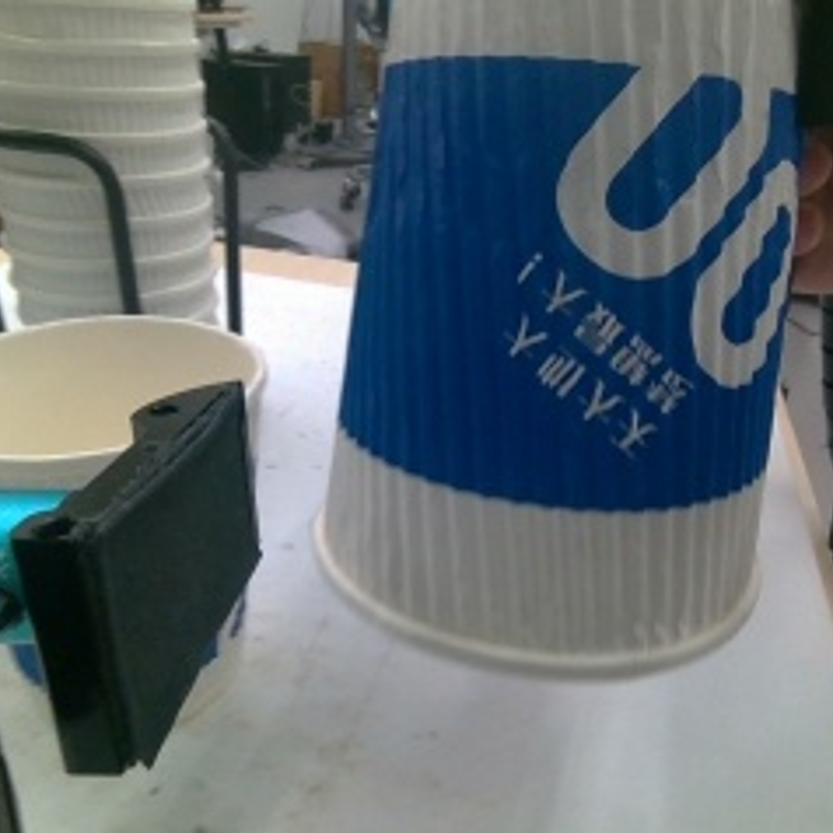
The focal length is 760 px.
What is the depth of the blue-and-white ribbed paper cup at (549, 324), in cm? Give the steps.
Real span ≈ 5.8 cm
Edges: (355, 305), (777, 347)
Span in the image = sqrt((777 - 355)^2 + (347 - 305)^2) = 424 px
Depth = focal length * real span / span in the image = 760 * 5.8 / 424 = 10.4 cm
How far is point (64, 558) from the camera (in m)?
0.061
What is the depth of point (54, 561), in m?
0.061
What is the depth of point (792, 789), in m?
0.204
